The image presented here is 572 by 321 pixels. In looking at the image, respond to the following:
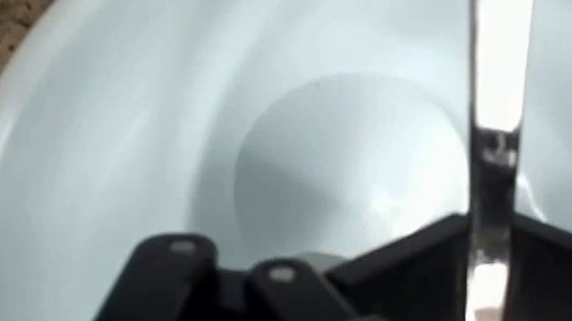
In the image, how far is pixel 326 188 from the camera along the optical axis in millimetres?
235

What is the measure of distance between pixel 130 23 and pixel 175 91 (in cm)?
3.4

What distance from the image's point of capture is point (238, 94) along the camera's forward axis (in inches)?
8.37

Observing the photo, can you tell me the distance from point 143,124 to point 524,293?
0.10 meters

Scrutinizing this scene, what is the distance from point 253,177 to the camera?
23.2cm

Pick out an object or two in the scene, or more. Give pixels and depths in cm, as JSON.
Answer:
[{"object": "bowl", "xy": [106, 90], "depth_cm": 17.6}]

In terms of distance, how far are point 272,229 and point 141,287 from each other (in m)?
0.12

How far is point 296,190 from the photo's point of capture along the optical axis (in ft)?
0.77

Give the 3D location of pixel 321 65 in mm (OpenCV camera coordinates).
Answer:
(10, -26, 217)

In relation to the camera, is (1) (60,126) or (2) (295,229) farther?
(2) (295,229)

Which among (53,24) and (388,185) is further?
(388,185)

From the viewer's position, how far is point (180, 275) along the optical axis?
0.12 meters

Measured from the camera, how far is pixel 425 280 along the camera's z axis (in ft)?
0.50

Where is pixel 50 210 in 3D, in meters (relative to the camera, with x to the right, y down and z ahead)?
(-0.053, 0.011, 0.181)

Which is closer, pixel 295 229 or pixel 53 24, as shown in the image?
pixel 53 24

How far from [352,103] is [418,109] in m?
0.02

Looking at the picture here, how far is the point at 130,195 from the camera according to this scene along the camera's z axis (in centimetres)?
20.1

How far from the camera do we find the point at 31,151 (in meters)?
0.17
